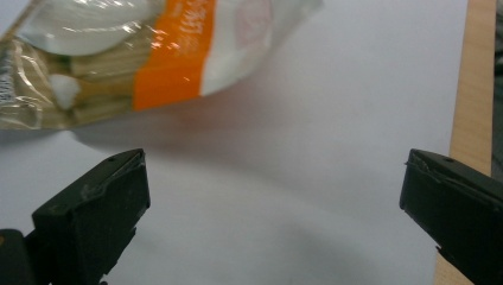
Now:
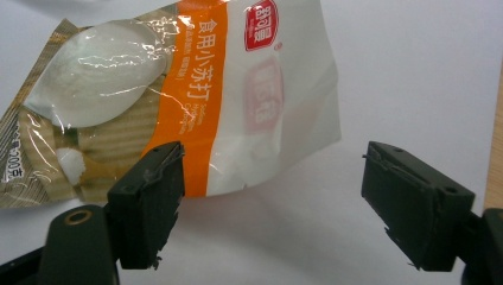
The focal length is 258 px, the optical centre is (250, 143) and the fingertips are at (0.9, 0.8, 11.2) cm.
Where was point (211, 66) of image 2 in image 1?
[202, 8]
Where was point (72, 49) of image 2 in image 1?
out of view
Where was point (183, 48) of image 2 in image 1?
out of view
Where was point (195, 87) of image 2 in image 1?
[187, 24]
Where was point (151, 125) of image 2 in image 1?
[145, 53]
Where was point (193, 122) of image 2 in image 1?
[187, 50]
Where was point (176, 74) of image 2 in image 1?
[169, 15]
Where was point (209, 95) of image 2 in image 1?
[202, 30]
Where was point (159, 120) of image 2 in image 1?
[153, 49]
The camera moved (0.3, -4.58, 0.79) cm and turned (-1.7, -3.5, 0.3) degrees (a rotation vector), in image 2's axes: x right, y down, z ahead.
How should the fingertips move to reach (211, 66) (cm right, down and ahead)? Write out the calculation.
In image 1: (202, 8)
Lens distortion: small
Corrected for the turn = (202, 8) rotated by (1.7, 3.5, -0.3) degrees = (217, 0)
Shift in y = 0 - 66 = -66 px
Pixels from centre = 0 - 143 = -143 px
Depth = (focal length * move down - pixels from centre * move ahead) / shift = (258 * (-4.58) - (-143) * 0.79) / (-66) = (-1181.64 - (-112.97)) / (-66) = -1068.67 / (-66) = 16.2 cm
Right of the camera = (x - centre x) * depth / focal length = (211 - 250) * 16.2 / 258 = -2.4 cm
Down from the camera = (y - centre y) * depth / focal length = (66 - 143) * 16.2 / 258 = -4.8 cm
From the fingertips = (right, down, depth) - fingertips = (-2.4, -4.8, 16.2) - (0.9, 0.8, 11.2) = (-3.3, -5.6, 5.0) cm
Between the fingers? no
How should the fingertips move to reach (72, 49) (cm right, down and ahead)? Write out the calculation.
In image 1: out of view, so can't triangulate
Estimated depth: about 17.0 cm
Right of the camera = (x - centre x) * depth / focal length = (72 - 250) * 17.0 / 258 = -11.7 cm
Down from the camera = (y - centre y) * depth / focal length = (49 - 143) * 17.0 / 258 = -6.2 cm
From the fingertips = (right, down, depth) - fingertips = (-11.7, -6.2, 17.0) - (0.9, 0.8, 11.2) = (-12.6, -7.0, 5.8) cm
Between the fingers? no
